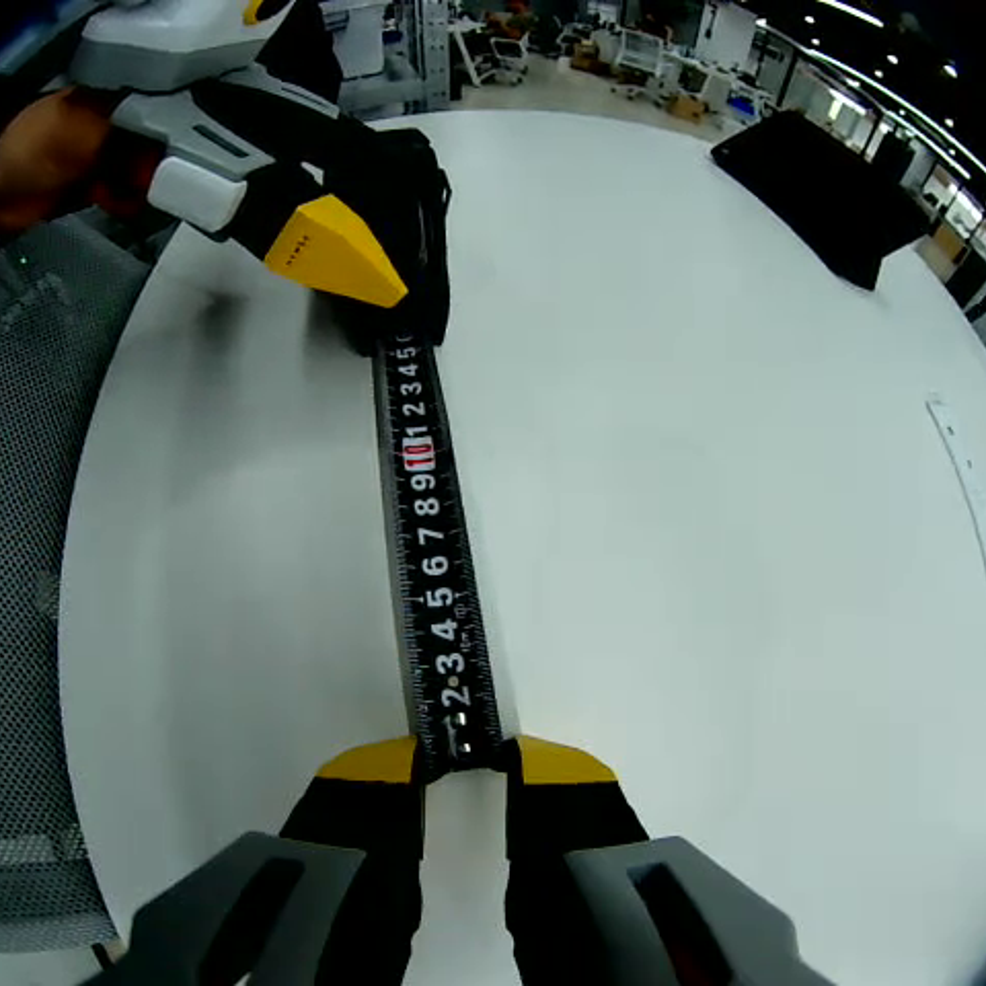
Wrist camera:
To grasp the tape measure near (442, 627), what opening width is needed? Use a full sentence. For the tape measure near (442, 627), the width is 24 mm.
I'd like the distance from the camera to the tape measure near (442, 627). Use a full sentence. The tape measure near (442, 627) has a depth from the camera of 119 mm.
